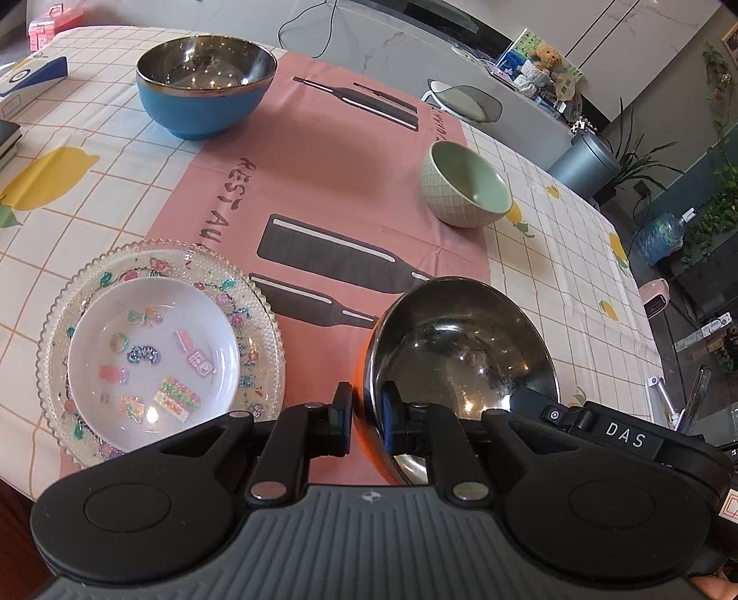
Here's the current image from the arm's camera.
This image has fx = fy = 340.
the blue steel-lined bowl at (x=204, y=92) distance from the grey bin at (x=585, y=166): 155 cm
the small white plate at (x=152, y=356) distance from the stool at (x=461, y=102): 125 cm
point (x=274, y=265) distance from point (x=482, y=386): 16 cm
point (x=555, y=102) distance from point (x=526, y=128): 25 cm
point (x=110, y=156) distance from point (x=228, y=331): 21 cm
nearest pick (the stool at (x=461, y=102), point (x=555, y=102)): the stool at (x=461, y=102)
the grey bin at (x=585, y=166) z-depth: 121 cm
lens-to-small white plate at (x=152, y=356) distance: 16 cm
